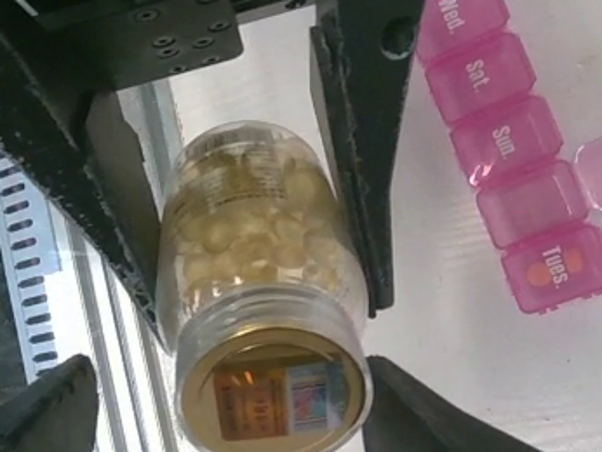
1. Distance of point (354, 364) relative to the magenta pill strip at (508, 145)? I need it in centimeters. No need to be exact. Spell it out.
nineteen centimetres
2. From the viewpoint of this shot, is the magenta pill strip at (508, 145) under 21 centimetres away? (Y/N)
N
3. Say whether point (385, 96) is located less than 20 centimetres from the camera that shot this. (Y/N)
Y
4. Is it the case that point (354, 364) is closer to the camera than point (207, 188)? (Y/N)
Y
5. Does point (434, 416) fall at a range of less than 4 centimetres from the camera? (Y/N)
N
